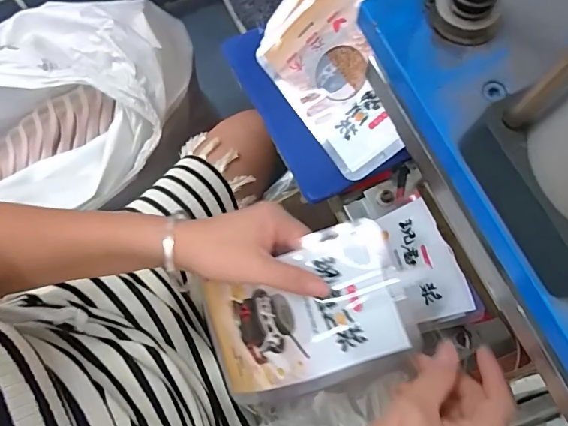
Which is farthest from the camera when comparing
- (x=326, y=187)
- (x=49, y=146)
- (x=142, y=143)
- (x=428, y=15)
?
(x=49, y=146)

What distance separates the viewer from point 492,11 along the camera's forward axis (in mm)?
195

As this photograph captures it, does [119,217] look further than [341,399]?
No

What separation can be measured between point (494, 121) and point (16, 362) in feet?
0.822

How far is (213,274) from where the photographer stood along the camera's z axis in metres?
0.321

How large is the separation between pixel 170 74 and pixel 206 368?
1.448 ft

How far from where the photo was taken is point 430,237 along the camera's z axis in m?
0.350

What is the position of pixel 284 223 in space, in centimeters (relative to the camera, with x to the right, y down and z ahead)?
(0.0, 0.8, 32.8)

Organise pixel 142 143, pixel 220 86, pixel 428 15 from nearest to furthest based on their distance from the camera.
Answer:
pixel 428 15 → pixel 142 143 → pixel 220 86

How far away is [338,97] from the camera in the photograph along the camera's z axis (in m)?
0.420

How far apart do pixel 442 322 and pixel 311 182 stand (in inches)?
6.59

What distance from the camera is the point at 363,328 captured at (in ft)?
1.054

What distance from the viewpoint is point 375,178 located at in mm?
422

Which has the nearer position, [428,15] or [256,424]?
[428,15]

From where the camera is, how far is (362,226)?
0.395 meters

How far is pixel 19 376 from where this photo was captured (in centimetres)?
22.2

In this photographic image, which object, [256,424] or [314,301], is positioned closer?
[314,301]

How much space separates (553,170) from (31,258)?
33.4 centimetres

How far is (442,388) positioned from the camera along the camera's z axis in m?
0.288

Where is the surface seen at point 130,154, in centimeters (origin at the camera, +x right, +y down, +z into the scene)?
(-23.7, -9.0, 68.0)

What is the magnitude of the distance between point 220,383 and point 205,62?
97.3 centimetres

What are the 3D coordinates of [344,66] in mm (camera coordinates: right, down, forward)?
(57, -139, 417)

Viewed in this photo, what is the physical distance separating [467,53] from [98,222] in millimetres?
274
